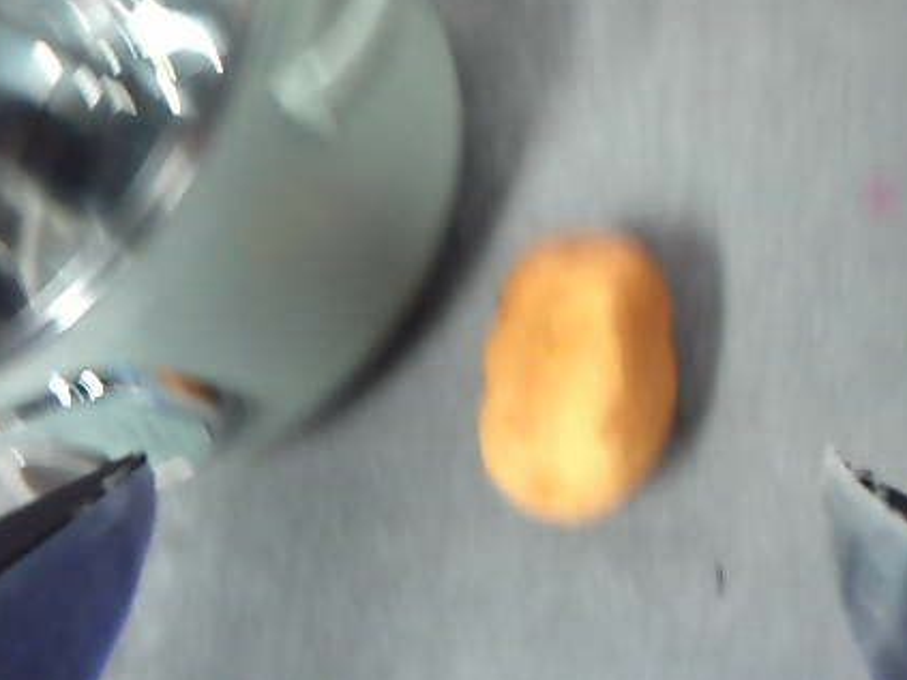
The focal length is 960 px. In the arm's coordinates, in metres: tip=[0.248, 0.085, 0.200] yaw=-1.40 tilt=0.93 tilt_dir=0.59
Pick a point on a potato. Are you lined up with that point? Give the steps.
Potato: pixel (580, 372)
Where the gripper would land if it went straight down: (807, 633)
Gap right in the picture: about -0.044 m
Gap up in the picture: about 0.068 m
Picture right, in the arm's axes = (cos(yaw), sin(yaw)) = (cos(-1.40), sin(-1.40)) = (0.170, -0.985)
Picture up, in the arm's axes = (-sin(yaw), cos(yaw)) = (0.985, 0.170)
Move = gap right * picture right + gap up * picture up = -0.044 * (0.170, -0.985) + 0.068 * (0.985, 0.170) = (0.059, 0.055) m
Goal = tip + move = (0.248, 0.085) + (0.059, 0.055) = (0.307, 0.140) m
Length of the move = sqrt(0.059^2 + 0.055^2) = 0.081 m
Lined up (within 0.02 m)? 0.081 >= 0.02, so no
